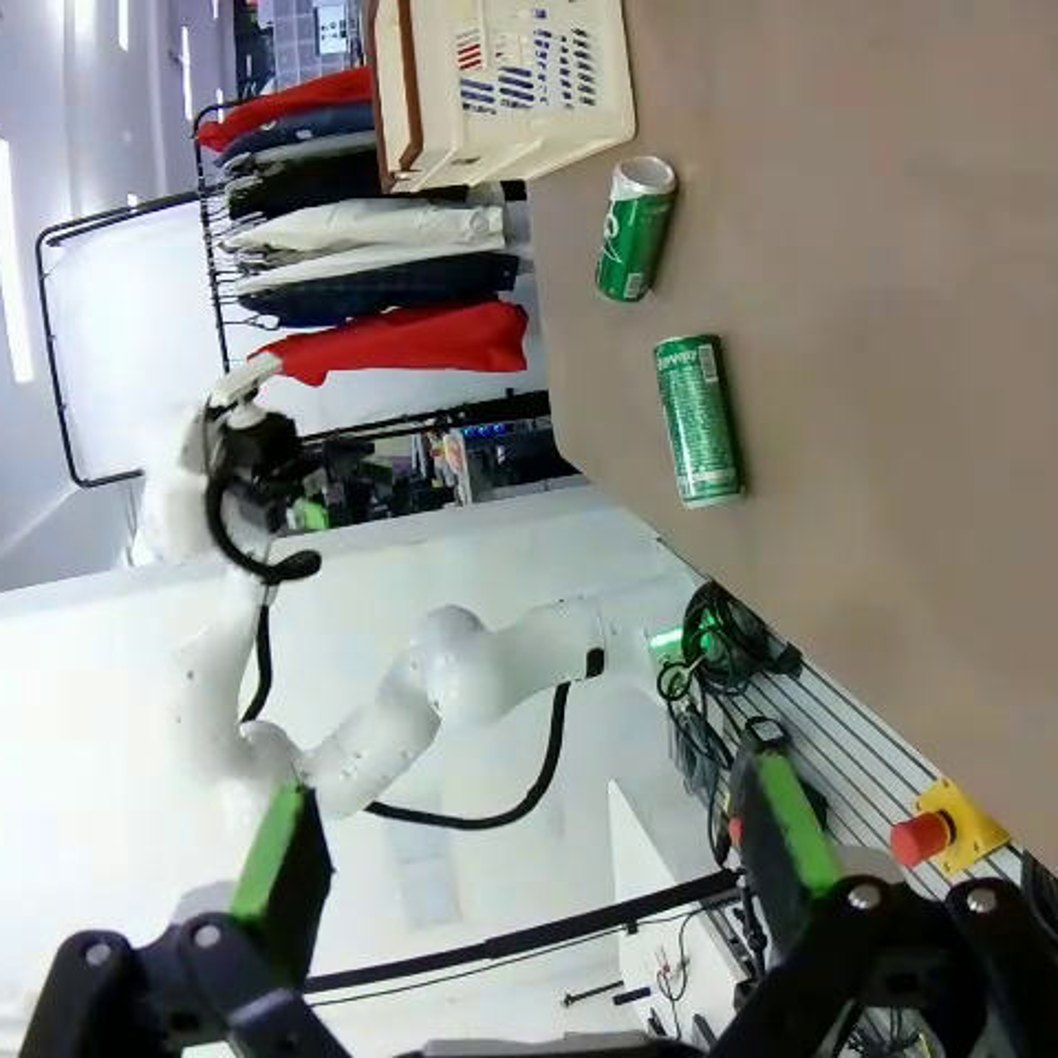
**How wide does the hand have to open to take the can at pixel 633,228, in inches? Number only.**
2.1

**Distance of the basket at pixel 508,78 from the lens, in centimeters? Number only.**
61.5

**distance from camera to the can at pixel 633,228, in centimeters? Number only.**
63.1

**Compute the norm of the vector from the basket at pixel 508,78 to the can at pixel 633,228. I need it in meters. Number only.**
0.180

